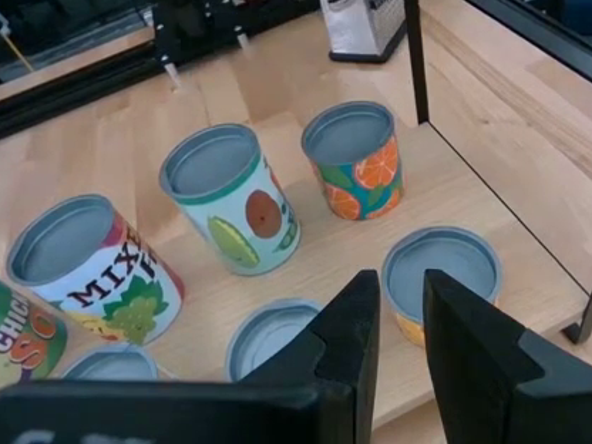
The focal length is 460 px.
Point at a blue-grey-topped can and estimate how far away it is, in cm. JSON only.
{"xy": [217, 175], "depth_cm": 27.9}
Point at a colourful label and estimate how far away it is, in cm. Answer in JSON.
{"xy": [118, 293], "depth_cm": 26.8}
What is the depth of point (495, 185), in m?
0.39
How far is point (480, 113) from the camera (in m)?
0.45
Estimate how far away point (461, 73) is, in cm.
50.0
